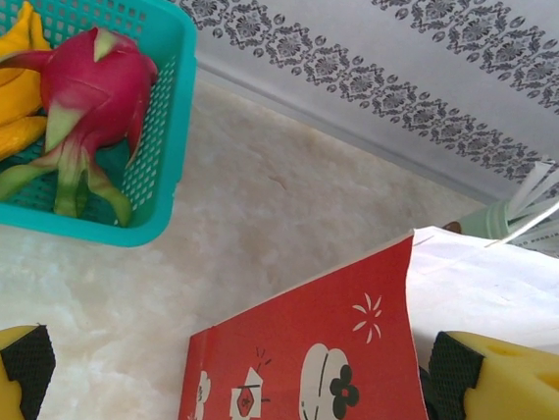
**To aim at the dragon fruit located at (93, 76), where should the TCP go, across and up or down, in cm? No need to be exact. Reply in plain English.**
12 centimeters left and 3 centimeters up.

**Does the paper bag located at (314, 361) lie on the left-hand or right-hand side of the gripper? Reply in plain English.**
I'm going with right.

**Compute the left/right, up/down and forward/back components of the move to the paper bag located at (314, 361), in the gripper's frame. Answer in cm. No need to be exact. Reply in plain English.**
Shift 4 centimeters right, 8 centimeters down and 7 centimeters forward.

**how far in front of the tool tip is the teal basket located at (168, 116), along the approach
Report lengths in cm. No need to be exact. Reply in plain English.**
Around 27 centimeters forward.

